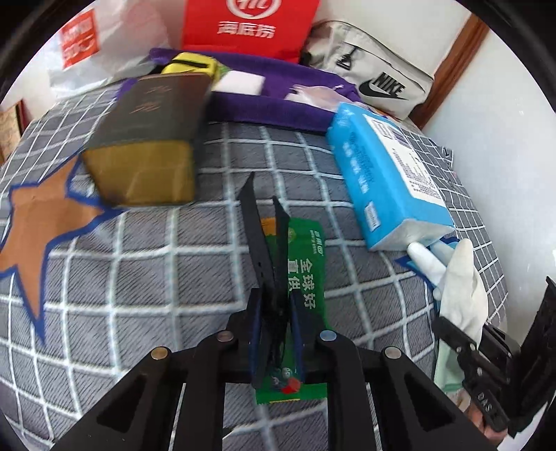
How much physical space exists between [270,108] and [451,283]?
248 mm

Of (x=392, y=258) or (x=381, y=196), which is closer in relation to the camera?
(x=381, y=196)

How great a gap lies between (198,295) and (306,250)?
0.075 m

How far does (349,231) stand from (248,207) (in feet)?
0.293

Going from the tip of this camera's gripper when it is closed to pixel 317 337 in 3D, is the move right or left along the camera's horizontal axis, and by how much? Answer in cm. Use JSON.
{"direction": "right", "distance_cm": 1.7}

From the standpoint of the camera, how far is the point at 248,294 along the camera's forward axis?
13.1cm

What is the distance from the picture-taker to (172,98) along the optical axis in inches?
4.43

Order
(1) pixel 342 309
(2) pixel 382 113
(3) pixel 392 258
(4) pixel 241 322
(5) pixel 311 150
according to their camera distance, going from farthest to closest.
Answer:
1. (2) pixel 382 113
2. (5) pixel 311 150
3. (3) pixel 392 258
4. (1) pixel 342 309
5. (4) pixel 241 322

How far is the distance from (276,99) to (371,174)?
0.422 feet

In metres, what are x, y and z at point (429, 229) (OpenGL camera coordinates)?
(0.130, 0.009, -0.145)

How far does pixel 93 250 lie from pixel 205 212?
9.0 cm

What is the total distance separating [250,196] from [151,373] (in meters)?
0.126

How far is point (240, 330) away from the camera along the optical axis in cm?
8.2

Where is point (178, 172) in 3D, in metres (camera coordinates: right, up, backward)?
(-0.059, 0.042, -0.119)

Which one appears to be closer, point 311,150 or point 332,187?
point 332,187

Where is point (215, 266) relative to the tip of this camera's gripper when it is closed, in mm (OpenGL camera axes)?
(-37, 19, -3)

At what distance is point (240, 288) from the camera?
0.431 feet

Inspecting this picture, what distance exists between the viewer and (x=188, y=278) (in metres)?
0.124

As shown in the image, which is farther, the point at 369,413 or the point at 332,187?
the point at 332,187

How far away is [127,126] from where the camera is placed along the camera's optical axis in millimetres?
92

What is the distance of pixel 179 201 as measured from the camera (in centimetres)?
14.4

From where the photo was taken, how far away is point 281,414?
0.325 ft

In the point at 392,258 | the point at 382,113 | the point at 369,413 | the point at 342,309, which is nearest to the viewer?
the point at 369,413

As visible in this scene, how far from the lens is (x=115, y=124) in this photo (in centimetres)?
9.1

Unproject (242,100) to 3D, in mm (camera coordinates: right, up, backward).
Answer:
(-33, 146, -185)

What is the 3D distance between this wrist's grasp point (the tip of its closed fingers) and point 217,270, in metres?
0.040

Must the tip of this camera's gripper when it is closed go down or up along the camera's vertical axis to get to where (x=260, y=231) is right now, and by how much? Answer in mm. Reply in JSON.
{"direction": "up", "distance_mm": 41}
